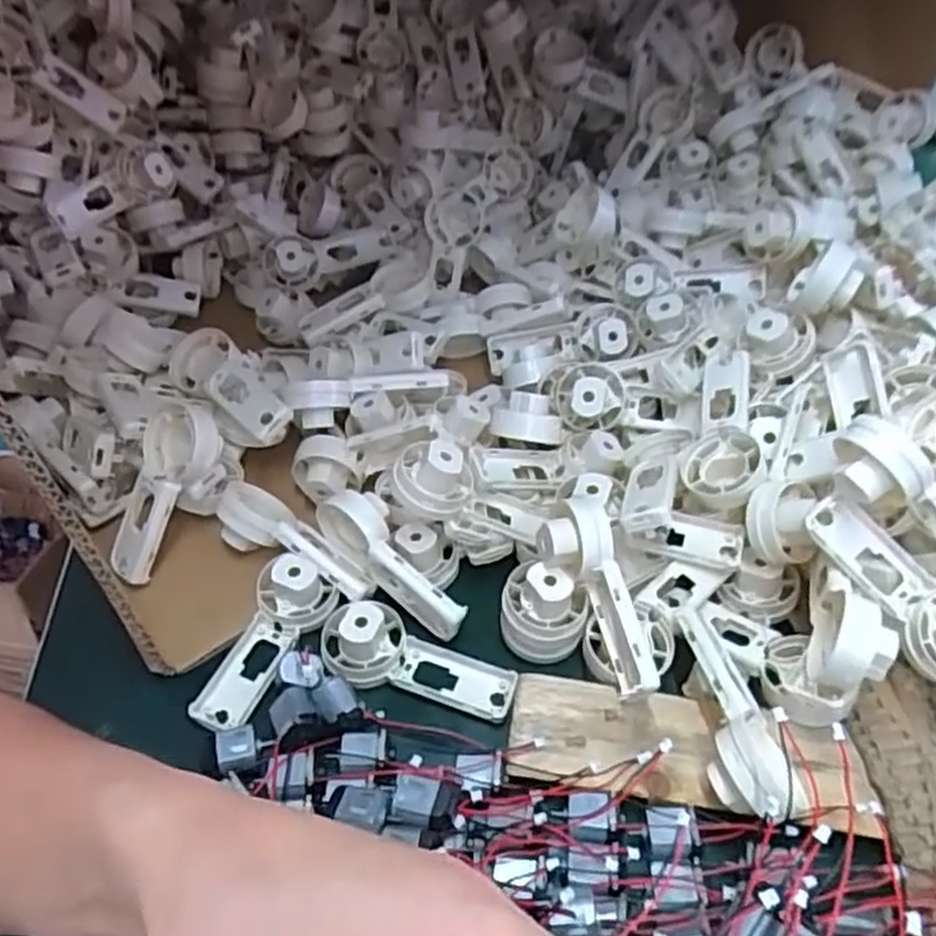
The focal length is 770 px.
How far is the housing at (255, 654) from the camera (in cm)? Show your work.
Edges: (316, 568), (195, 722)
Real size ≈ 9.2 cm
Size in pixels = √((316 - 195)² + (722 - 568)²) = 196 px
Distance from the camera = focal length × real size / size in pixels = 770 × 9.2 / 196 = 36.1 cm
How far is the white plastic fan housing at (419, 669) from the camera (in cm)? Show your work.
Edges: (326, 621), (506, 717)
Real size ≈ 9.5 cm
Size in pixels = √((506 - 326)² + (717 - 621)²) = 204 px
Distance from the camera = focal length × real size / size in pixels = 770 × 9.5 / 204 = 35.9 cm
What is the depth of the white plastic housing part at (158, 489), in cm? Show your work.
Edges: (192, 404), (141, 586)
Real size ≈ 9.6 cm
Size in pixels = √((192 - 141)² + (586 - 404)²) = 189 px
Distance from the camera = focal length × real size / size in pixels = 770 × 9.6 / 189 = 39.1 cm
